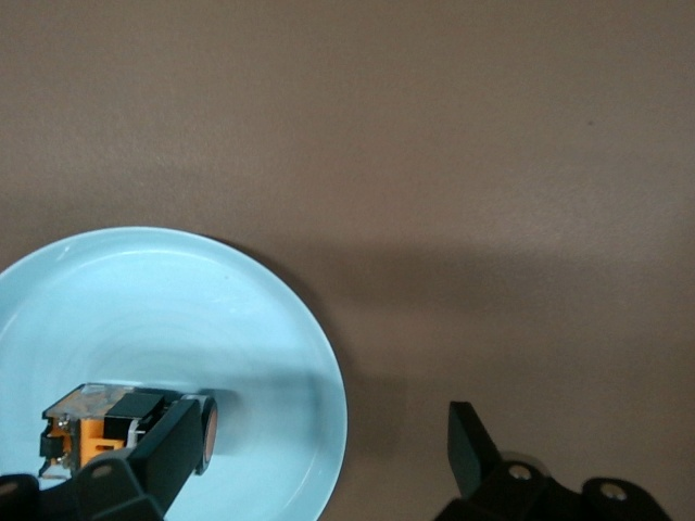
Question: Does the bare brown table at pixel [489, 163] appear closer to the camera than the orange switch at pixel [92, 429] in this picture?
Answer: nope

Question: Determine the distance from the surface at [272, 481] to the bare brown table at pixel [489, 163]. [mm] No need to be exact.
Answer: Around 199 millimeters.

Question: Any idea how far the blue dish at pixel [218, 315] is from the orange switch at pixel [92, 429] (mm)? No need to be exact.
Answer: roughly 70 millimeters

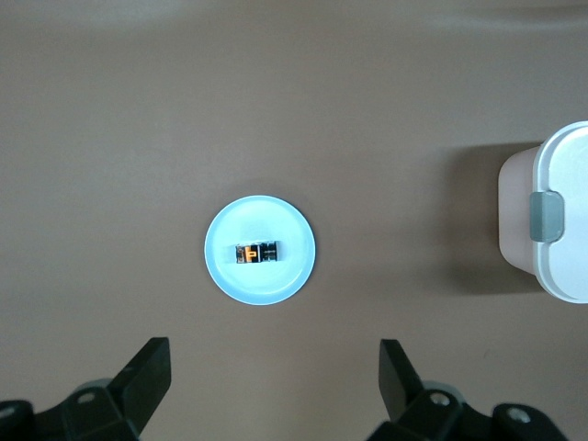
Question: Determine the distance from the switch at pixel [255, 252] to the surface at [56, 48]. [mm] No need to be exact.
Answer: Around 477 millimeters.

Question: Any idea how far the surface at [169, 28] is from the surface at [310, 250] (mm)? No need to be exact.
Answer: roughly 438 millimeters

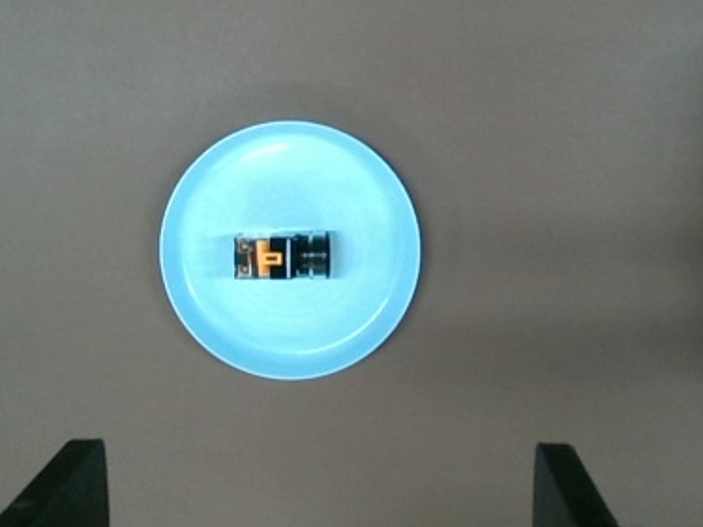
Question: Determine the distance from the orange switch at pixel [282, 254] to the blue dish at pixel [212, 316]. [mm] No need to be exact.
Answer: Around 83 millimeters.

Question: Any idea how far the surface at [0, 272] is from the surface at [267, 164] (mm)? No need to be exact.
Answer: roughly 215 millimeters

